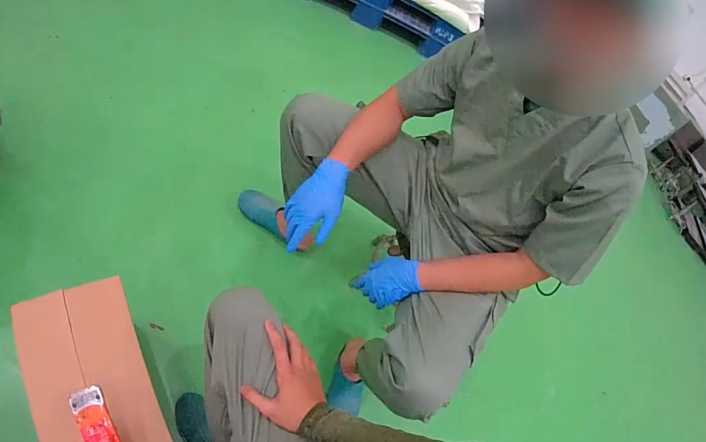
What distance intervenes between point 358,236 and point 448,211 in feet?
2.399

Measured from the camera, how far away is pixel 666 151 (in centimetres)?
318.0

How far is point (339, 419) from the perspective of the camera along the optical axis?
1.755ft

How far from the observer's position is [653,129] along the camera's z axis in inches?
100.80

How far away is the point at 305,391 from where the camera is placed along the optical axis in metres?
0.566

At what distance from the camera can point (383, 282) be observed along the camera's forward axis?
869 millimetres

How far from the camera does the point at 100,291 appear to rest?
0.666m

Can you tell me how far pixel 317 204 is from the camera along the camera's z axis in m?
0.797

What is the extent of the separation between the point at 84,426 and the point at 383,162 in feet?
2.594

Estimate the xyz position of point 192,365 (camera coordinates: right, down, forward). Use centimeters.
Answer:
(-40.4, 35.6, 94.4)

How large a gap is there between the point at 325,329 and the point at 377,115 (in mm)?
654

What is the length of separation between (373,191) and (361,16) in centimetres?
158.5

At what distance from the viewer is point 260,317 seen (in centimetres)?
62.0

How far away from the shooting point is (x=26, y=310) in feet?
1.927

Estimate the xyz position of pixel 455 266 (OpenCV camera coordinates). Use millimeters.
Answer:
(205, 87, 806)

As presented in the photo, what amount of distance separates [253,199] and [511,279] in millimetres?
799

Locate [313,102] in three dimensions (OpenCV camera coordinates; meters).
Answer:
(-0.080, -0.253, 0.858)
